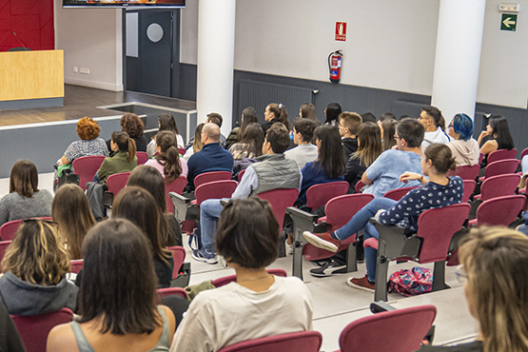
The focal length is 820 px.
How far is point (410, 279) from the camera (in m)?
5.895
